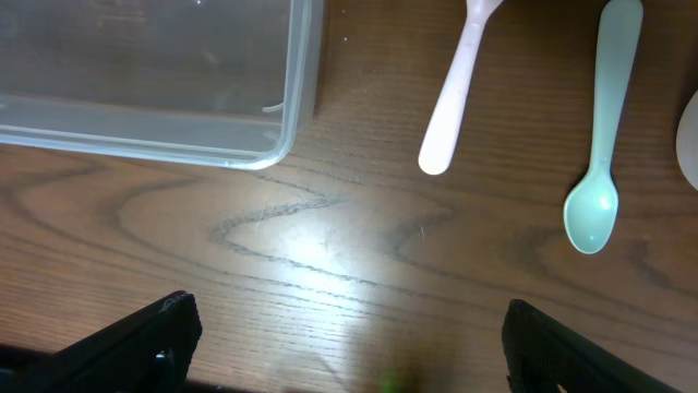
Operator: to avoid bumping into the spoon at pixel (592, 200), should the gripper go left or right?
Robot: left
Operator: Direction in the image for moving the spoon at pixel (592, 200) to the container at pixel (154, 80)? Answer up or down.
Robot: up
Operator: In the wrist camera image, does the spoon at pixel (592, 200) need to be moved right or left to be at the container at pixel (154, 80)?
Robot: left
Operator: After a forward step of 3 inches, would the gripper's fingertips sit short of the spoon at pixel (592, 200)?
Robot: Yes
